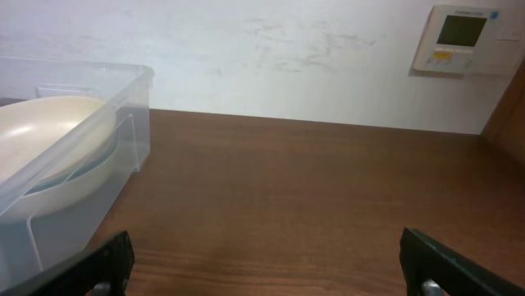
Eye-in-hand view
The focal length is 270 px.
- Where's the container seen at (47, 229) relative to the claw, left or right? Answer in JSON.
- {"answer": "left"}
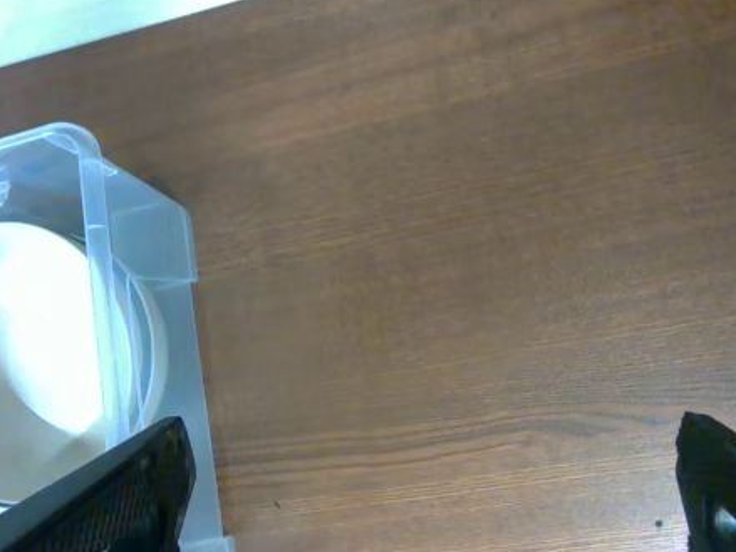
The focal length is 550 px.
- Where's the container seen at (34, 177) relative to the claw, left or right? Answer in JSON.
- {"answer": "left"}
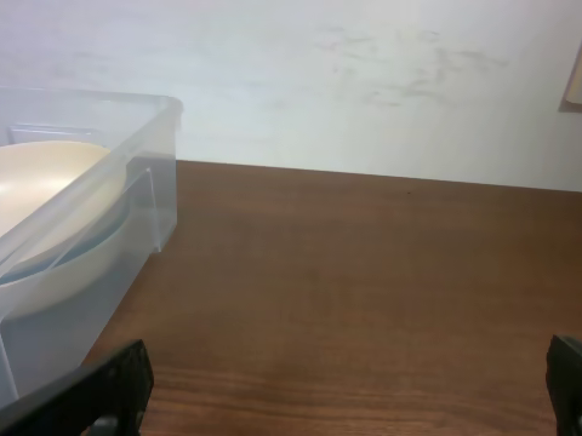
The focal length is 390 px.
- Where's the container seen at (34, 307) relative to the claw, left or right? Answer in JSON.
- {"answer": "left"}
